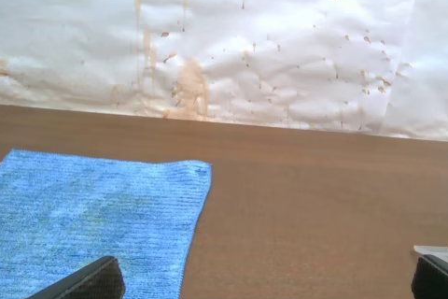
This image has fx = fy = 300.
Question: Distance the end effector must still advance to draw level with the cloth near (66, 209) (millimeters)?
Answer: 206 millimeters in the pointing direction.

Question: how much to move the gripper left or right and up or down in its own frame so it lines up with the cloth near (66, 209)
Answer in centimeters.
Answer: It's 24 centimeters to the left and 13 centimeters down in the gripper's frame.

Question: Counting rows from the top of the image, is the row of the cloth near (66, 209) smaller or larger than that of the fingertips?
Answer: The row number is smaller for the cloth near (66, 209).

